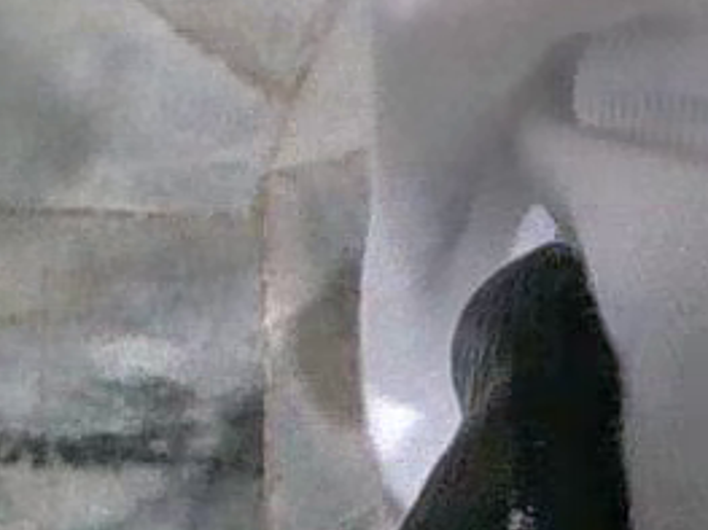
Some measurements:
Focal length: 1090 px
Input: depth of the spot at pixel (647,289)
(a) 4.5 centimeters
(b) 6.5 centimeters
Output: (b) 6.5 centimeters
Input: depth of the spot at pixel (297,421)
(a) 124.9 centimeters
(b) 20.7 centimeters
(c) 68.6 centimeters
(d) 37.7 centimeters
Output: (c) 68.6 centimeters
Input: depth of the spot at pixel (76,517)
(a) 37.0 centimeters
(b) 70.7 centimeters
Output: (b) 70.7 centimeters
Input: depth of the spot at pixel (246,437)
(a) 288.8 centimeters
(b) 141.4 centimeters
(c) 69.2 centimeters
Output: (c) 69.2 centimeters
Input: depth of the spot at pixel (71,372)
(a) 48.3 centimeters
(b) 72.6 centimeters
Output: (b) 72.6 centimeters
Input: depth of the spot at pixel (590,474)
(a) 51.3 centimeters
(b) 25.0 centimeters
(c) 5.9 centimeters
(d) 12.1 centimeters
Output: (c) 5.9 centimeters
